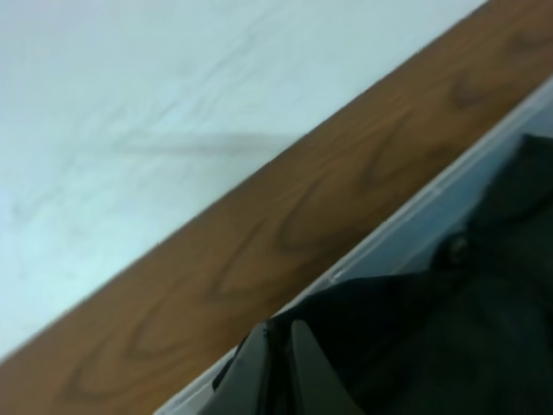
In camera coordinates, the black garment located at (x=500, y=301) has a depth of 19.5 centimeters.
As for the surface at (x=60, y=316) and the surface at (x=356, y=309), the farther away is the surface at (x=60, y=316).
The distance from the black garment located at (x=500, y=301) to the surface at (x=462, y=34) is 37.3 centimeters.
Between the surface at (x=127, y=125) and the surface at (x=103, y=311), the one more in the foreground is the surface at (x=127, y=125).
Measured point to point, the surface at (x=497, y=325) and the surface at (x=127, y=125) are 30.1 centimeters apart.
As the crow flies, the surface at (x=356, y=309) to the surface at (x=103, y=311) is 35.0 centimeters.
The distance between the lens and the surface at (x=50, y=303) is 42.7 centimeters.
